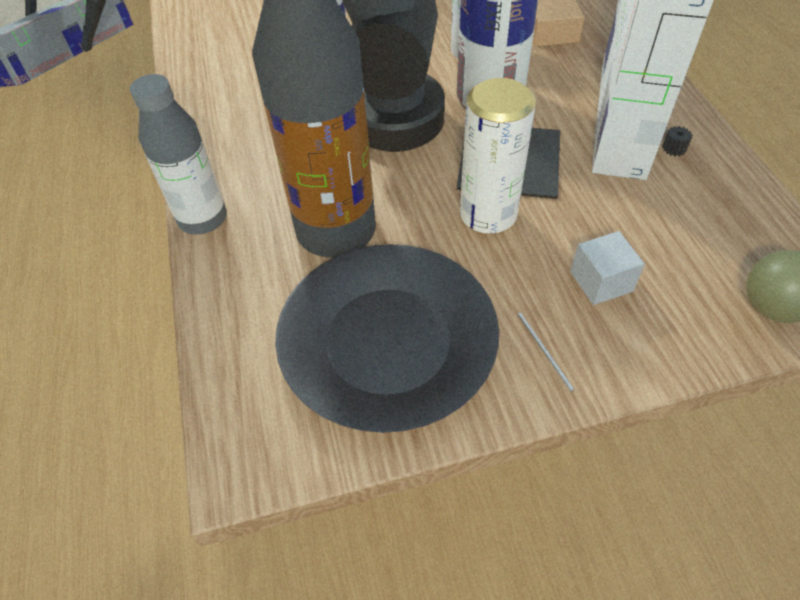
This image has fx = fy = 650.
Which one is closer to the lens, the cube at 606,267 or the gear at 677,141, in this image? Answer: Closer: the cube
Compute the depth of the can at 495,153 in camera coordinates. Answer: Looks like 0.513 m.
Let me check the distance from the gear at 677,141 to the bottle at 177,157. Answer: Estimated: 0.468 m.
How far would I have to move to get from the cube at 606,267 to the can at 495,153 in a straight line? Answer: Around 0.127 m, point to point.
Please identify which of the spot at 451,578 and the bottle at 177,157 is nearest the camera. Answer: The bottle at 177,157.
Tell me how far into the scene the spot at 288,322 sits, measured from the camera. Answer: Somewhere near 0.523 m.
The spot at 630,334 — depth? Answer: Roughly 0.526 m.
Depth estimate for the spot at 427,326, please. Answer: Estimated at 0.532 m.
